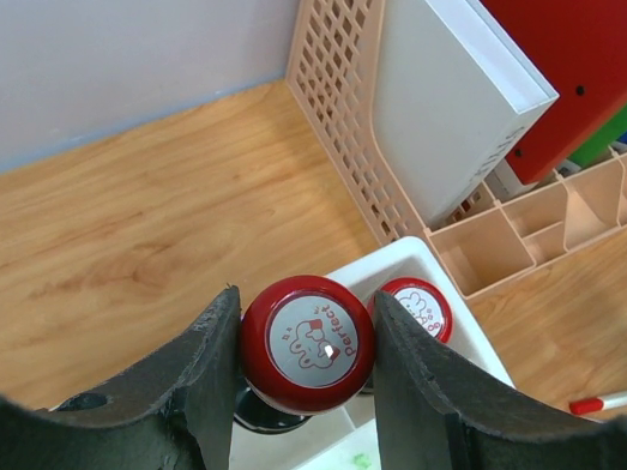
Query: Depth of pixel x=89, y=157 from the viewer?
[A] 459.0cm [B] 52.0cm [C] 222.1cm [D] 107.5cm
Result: [B]
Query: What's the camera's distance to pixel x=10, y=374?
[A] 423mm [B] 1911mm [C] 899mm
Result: [A]
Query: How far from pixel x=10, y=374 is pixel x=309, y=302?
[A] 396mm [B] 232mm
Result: [A]
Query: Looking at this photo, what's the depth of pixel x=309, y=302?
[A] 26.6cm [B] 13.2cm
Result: [B]
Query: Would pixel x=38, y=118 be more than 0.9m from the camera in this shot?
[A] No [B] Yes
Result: [A]
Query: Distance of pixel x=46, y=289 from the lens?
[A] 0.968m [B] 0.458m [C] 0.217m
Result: [B]
